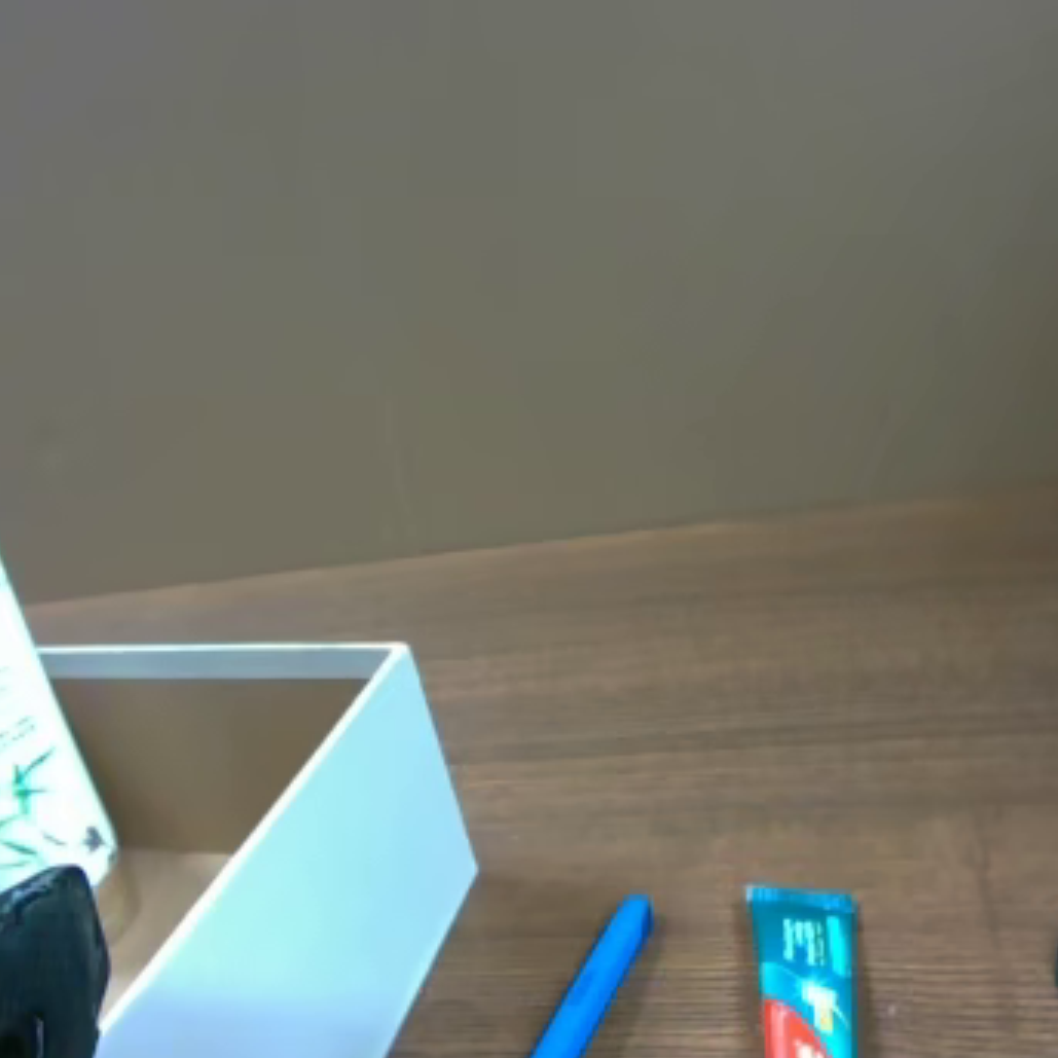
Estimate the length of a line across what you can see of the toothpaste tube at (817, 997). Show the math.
Real span ≈ 2.6 cm
Edge pixels: (763, 999), (852, 996)
Apparent span = √((852 − 763)² + (999 − 996)²) = 89 px
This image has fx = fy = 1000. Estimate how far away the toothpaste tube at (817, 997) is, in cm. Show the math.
Depth = focal length × real span ÷ apparent span = 1000 × 2.6 ÷ 89 = 29.2 cm
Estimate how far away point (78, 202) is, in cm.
56.9
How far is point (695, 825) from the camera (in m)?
0.380
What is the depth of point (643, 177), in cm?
53.5
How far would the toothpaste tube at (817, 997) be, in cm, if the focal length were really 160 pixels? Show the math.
Depth = focal length × real span ÷ apparent span = 160 × 2.6 ÷ 89 = 4.7 cm
